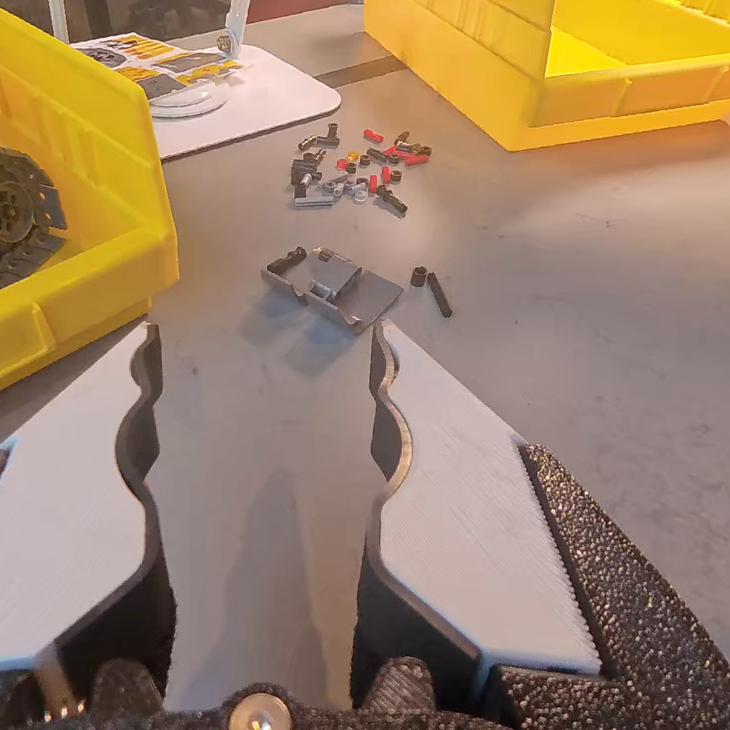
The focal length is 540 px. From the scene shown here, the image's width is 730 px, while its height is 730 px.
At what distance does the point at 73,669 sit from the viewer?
0.056m

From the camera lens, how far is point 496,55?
38.6 cm

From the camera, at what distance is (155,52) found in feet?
1.579

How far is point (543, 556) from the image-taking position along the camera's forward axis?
7.8 centimetres

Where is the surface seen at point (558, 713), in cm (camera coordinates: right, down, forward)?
(1.9, 3.7, 6.0)

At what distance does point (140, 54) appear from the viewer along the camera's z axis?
47.6cm

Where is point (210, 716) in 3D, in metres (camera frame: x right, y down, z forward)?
(-0.016, 0.035, 0.051)

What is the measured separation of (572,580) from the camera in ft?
0.249

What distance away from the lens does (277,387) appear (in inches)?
9.26

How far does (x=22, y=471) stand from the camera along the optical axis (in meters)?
0.078

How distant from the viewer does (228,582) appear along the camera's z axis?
0.571 feet
